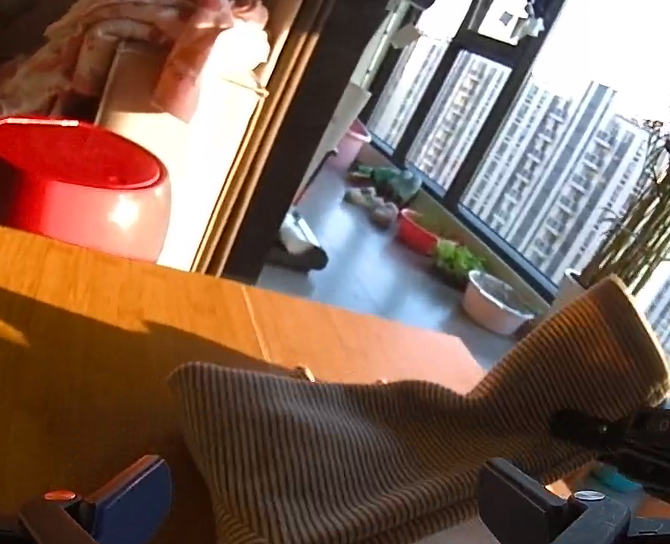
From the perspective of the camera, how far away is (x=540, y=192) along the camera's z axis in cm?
274.8

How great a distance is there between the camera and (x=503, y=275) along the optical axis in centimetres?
267.2

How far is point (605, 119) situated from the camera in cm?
244.5

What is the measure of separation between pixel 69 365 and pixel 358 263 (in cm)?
206.2

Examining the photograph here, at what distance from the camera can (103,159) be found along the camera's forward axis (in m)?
0.592

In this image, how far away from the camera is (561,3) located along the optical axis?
2.720 meters

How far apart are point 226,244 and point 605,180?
1.937 meters

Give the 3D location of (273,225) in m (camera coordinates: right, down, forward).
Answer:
(-0.177, -0.136, 1.634)

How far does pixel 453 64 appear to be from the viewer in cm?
346.2

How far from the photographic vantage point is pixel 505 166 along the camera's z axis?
2.965 meters

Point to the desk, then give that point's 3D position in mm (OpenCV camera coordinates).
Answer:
(32, 373), at (-184, 58, 307)

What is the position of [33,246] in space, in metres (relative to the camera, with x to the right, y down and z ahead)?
(-0.248, -0.026, 0.423)

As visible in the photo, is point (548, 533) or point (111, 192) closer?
point (548, 533)

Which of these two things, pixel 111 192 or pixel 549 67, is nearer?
pixel 111 192

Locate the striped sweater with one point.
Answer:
[358, 458]

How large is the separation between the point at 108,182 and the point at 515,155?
271.8 cm

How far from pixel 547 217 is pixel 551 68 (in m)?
0.833

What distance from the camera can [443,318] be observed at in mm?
2259

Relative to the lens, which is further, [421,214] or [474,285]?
[421,214]
